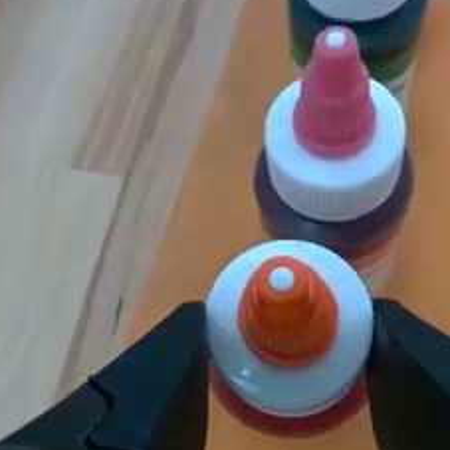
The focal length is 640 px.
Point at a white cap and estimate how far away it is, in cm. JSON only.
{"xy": [278, 379], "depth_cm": 9.7}
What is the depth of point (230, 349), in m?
0.099
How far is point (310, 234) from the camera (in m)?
0.138
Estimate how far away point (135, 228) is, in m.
0.224
